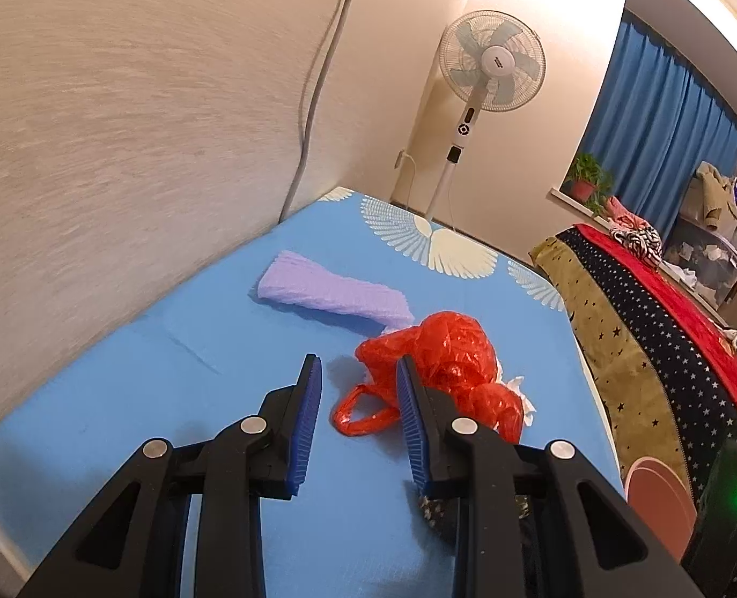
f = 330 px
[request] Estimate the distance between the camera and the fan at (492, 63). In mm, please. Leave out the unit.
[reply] 933
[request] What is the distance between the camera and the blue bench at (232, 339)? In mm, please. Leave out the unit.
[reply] 240
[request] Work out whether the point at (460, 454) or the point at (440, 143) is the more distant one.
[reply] point at (440, 143)
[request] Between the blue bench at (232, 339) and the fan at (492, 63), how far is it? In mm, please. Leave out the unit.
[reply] 1270
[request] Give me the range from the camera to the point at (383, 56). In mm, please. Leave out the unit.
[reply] 486
